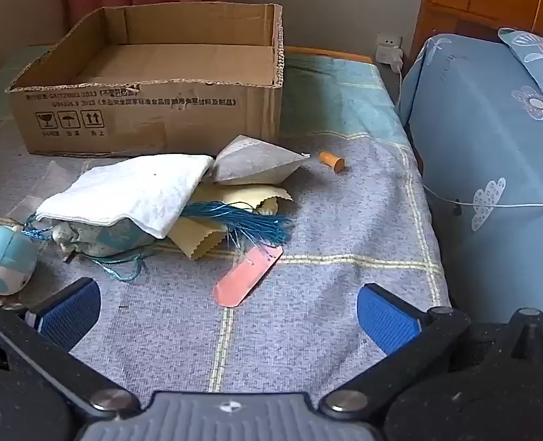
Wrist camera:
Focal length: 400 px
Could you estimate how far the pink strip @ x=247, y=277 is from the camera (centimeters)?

Roughly 27.8 cm.

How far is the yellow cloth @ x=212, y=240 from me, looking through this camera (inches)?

Roughly 11.4 in.

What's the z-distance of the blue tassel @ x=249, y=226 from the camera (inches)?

Roughly 11.8 in.

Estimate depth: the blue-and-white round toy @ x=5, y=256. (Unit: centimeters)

Roughly 22.4 cm.

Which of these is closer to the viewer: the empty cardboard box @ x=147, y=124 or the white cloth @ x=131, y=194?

The white cloth.

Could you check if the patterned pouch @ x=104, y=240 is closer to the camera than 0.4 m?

Yep.

